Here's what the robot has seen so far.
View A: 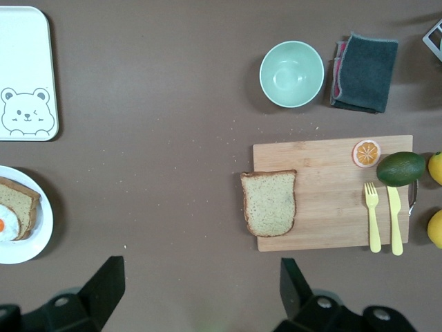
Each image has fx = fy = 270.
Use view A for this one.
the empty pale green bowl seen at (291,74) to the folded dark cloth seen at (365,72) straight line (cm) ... 14.7
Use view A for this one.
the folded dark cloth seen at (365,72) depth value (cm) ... 52.3
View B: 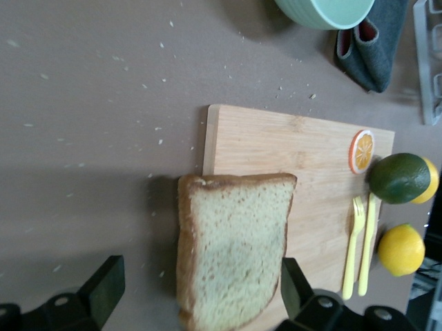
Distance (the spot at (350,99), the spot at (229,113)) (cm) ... 20.7
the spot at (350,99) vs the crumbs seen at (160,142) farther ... spot at (350,99)
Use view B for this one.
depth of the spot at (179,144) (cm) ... 21.3
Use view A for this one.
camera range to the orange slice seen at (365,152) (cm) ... 54.7
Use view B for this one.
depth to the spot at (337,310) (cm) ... 10.0
